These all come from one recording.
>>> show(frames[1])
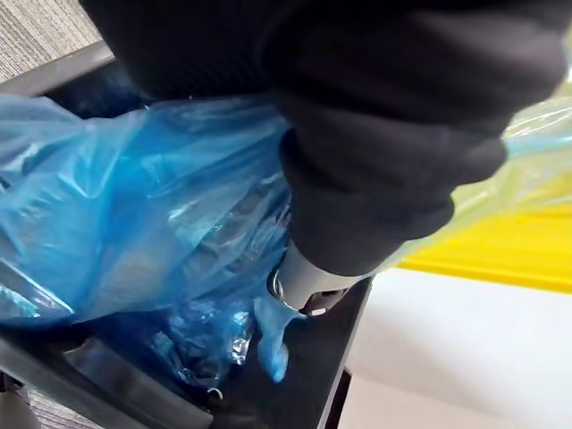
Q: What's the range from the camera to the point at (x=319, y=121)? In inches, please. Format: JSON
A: {"estimate_in": 2.4}
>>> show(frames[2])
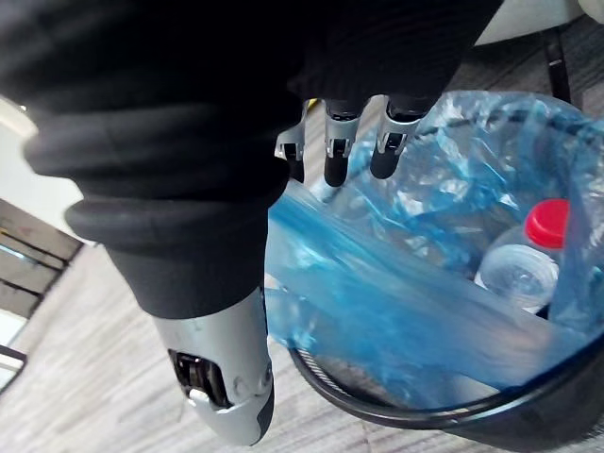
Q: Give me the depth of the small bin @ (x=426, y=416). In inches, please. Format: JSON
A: {"estimate_in": 6.1}
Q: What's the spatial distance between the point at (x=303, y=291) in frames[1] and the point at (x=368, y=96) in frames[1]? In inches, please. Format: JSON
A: {"estimate_in": 3.4}
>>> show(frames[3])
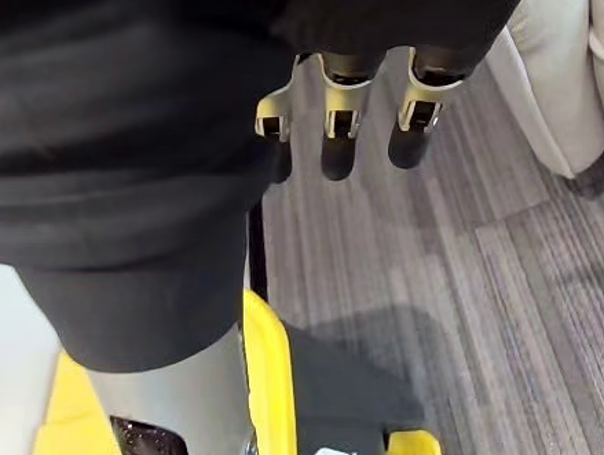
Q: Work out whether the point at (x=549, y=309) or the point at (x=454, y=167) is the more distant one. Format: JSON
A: {"estimate": "point at (x=454, y=167)"}
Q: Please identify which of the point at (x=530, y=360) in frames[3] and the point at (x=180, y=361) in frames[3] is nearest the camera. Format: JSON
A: {"estimate": "point at (x=180, y=361) in frames[3]"}
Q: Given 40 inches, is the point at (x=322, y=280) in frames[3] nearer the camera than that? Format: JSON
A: {"estimate": true}
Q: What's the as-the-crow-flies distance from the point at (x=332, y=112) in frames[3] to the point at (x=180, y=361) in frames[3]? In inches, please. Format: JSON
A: {"estimate_in": 4.5}
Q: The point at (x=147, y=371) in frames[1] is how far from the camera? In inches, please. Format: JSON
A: {"estimate_in": 6.8}
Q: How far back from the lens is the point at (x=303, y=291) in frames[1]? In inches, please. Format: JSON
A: {"estimate_in": 4.7}
